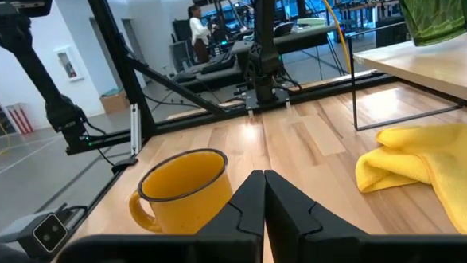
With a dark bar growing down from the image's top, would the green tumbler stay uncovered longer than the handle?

no

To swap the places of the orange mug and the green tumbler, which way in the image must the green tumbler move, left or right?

left

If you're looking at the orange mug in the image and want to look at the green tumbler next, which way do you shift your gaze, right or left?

right

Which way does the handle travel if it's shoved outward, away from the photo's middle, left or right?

left

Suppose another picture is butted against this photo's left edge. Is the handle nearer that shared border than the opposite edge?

yes

